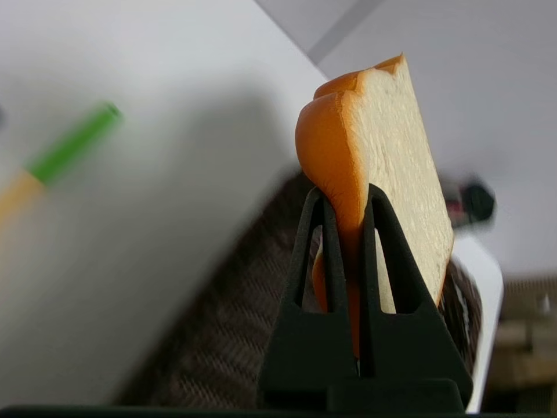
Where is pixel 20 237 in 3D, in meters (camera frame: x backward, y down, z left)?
(-0.261, 0.019, 0.169)

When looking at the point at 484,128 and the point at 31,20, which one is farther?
the point at 484,128

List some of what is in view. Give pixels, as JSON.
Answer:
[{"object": "bread", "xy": [394, 157]}]

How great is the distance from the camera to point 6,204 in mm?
261

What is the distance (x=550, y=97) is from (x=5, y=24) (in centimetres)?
52.4

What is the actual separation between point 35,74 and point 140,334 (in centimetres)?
20.8

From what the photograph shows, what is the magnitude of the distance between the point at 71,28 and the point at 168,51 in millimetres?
78

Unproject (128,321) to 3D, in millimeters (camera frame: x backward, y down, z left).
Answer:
(-280, 81, 107)

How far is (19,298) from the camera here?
25.2 cm

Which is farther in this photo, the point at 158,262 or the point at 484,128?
the point at 484,128

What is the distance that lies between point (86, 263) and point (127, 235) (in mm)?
34

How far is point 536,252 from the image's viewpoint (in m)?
0.58

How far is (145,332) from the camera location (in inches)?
11.14

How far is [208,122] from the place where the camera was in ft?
1.19

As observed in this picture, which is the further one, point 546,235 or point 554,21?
point 546,235

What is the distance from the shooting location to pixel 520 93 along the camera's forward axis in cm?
41.9

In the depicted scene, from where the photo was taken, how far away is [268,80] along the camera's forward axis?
0.42 m

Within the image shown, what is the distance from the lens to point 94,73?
32.1 centimetres
